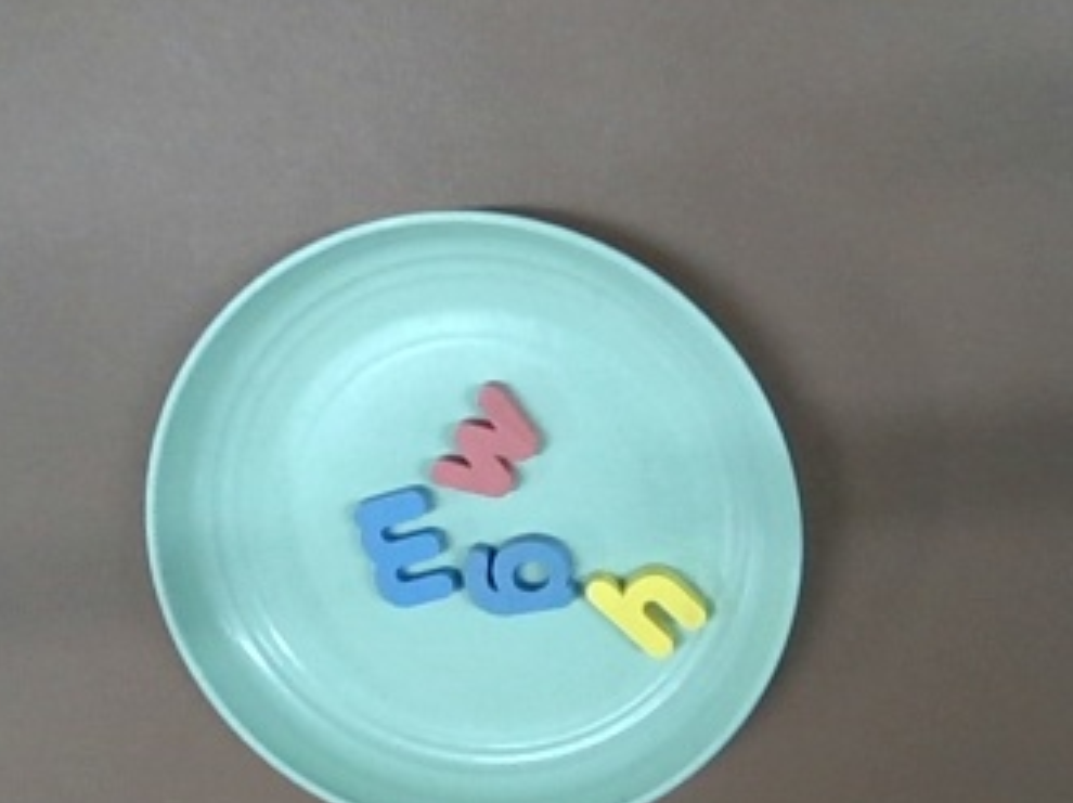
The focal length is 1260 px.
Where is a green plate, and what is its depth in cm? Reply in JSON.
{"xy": [453, 720], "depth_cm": 41.8}
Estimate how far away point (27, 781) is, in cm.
45.6
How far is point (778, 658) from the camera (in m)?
0.370
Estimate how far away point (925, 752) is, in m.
0.404
